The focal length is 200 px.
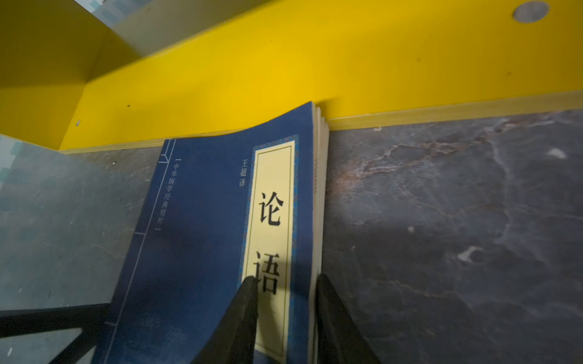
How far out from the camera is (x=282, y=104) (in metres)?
0.125

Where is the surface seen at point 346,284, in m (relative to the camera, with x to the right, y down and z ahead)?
(0.027, 0.047, 0.092)

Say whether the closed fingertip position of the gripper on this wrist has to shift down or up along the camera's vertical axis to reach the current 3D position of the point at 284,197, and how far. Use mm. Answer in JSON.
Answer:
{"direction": "up", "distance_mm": 40}

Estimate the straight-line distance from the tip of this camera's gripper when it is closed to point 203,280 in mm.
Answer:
50

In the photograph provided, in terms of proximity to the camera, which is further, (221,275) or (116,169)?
(116,169)

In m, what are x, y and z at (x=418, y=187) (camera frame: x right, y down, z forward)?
(0.059, 0.006, 0.091)

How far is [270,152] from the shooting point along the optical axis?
0.113 metres

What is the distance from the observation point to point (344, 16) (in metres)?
0.120

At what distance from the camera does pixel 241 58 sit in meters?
0.152

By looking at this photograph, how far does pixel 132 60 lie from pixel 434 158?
31.9 cm

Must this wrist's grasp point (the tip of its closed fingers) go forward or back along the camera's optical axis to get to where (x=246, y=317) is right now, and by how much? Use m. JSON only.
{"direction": "back", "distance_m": 0.017}

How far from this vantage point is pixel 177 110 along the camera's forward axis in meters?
0.173

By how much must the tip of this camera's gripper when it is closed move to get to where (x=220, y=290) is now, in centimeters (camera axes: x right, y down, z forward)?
(-3.4, 0.7, 1.4)

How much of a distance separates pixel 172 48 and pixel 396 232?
0.248 meters

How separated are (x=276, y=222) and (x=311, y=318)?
39 millimetres

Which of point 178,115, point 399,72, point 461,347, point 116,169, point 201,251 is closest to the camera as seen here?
point 461,347

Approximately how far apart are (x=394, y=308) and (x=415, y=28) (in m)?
0.120

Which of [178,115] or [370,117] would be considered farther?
[178,115]

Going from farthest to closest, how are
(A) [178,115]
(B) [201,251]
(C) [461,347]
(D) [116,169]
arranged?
(D) [116,169] → (A) [178,115] → (B) [201,251] → (C) [461,347]

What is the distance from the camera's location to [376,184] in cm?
9.9

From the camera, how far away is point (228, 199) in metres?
0.122

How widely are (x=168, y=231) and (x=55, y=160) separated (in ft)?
1.063

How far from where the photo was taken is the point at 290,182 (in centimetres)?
10.0

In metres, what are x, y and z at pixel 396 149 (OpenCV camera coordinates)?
(0.054, -0.012, 0.099)

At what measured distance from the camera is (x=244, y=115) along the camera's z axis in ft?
0.449

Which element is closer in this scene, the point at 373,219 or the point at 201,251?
the point at 373,219

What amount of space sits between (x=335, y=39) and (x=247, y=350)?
15.0 centimetres
